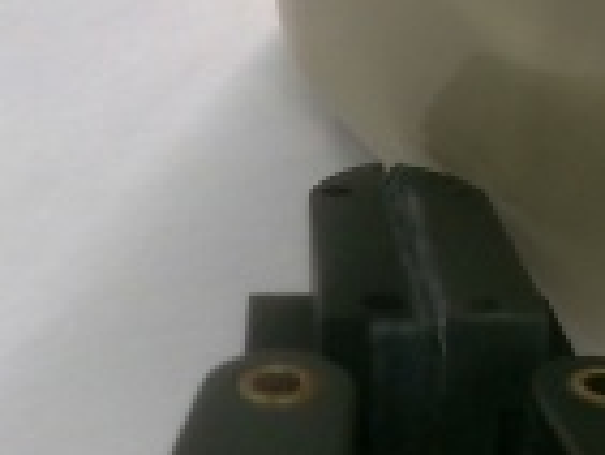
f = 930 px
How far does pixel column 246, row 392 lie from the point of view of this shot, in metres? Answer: approx. 0.077 metres
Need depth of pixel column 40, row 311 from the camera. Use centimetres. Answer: approx. 11.6 centimetres
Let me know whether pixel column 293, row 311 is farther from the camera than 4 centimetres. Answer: yes
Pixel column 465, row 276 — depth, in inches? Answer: approx. 3.4 inches
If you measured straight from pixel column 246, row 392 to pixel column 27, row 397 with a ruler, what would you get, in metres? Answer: approx. 0.045 metres
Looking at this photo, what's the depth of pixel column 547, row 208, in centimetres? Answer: approx. 10.0 centimetres
